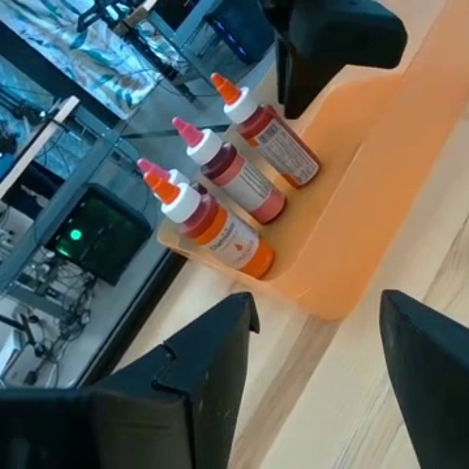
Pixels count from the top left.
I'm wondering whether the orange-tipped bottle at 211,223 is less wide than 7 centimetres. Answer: Yes
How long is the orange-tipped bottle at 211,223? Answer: Along its longest axis, the orange-tipped bottle at 211,223 measures 11.6 centimetres.
